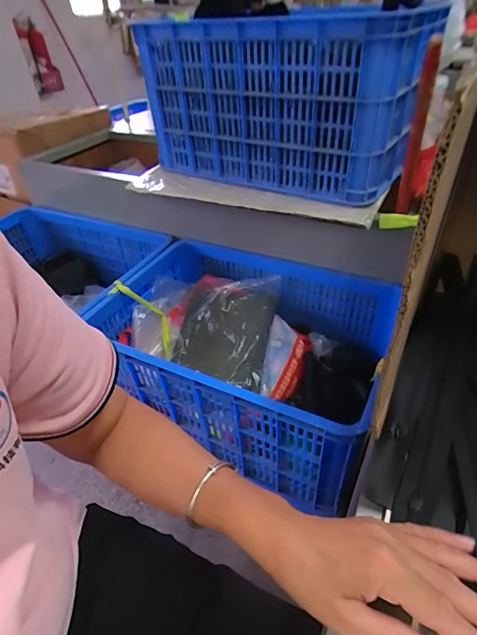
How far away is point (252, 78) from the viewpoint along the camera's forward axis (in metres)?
0.729

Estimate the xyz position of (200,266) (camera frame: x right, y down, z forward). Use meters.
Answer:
(-0.102, -0.138, 1.026)

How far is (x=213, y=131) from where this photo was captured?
0.834m

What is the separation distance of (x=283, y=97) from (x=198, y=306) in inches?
18.99

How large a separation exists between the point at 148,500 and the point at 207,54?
2.589 feet

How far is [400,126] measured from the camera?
77.7 centimetres

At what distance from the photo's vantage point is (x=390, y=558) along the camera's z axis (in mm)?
236

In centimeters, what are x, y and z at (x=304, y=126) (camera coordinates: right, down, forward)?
(12.5, -36.4, 72.0)

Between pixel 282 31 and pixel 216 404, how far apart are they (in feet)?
2.172

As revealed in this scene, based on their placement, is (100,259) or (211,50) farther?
(100,259)

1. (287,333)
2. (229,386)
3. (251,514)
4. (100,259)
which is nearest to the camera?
(251,514)

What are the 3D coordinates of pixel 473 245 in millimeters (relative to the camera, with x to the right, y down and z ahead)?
(406, -124, 644)

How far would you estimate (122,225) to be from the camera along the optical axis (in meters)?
1.083

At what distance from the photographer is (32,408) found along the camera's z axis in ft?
0.858

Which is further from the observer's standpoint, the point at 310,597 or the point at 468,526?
the point at 468,526

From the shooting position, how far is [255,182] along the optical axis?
0.855m

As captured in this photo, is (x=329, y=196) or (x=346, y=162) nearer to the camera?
(x=346, y=162)

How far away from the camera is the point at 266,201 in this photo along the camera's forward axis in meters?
0.817

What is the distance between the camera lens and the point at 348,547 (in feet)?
0.807

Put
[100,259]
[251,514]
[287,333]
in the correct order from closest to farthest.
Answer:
1. [251,514]
2. [287,333]
3. [100,259]

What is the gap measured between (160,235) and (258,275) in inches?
12.16

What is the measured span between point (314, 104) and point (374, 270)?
361mm

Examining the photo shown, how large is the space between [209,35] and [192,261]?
0.491m
